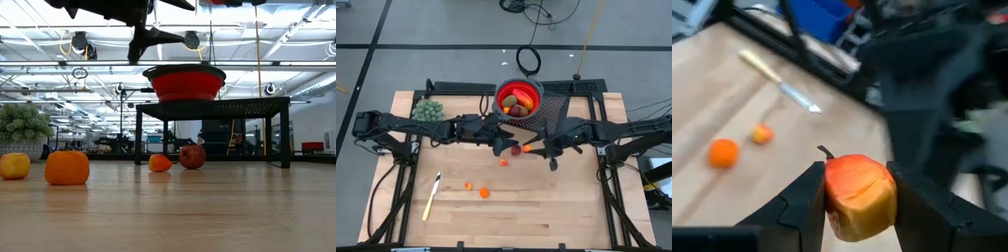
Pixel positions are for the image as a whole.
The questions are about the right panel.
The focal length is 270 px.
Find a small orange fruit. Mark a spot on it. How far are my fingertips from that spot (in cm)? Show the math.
Where the fingertips would meet: at (854, 171), depth ~ 10.9 cm
Small orange fruit: at (858, 195), depth ~ 8.8 cm
Ahead = object depth - fingertip depth = 8.8 - 10.9 = -2.1 cm
Right of the fingertips ~ -0.1 cm
Down from the fingertips ~ 0.4 cm
Distance = sqrt(ahead**2 + right**2 + down**2) = sqrt((-2.1)**2 + (-0.1)**2 + 0.4**2) = 2.1 cm
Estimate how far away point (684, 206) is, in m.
0.328
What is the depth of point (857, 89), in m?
0.634
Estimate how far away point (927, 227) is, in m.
0.069
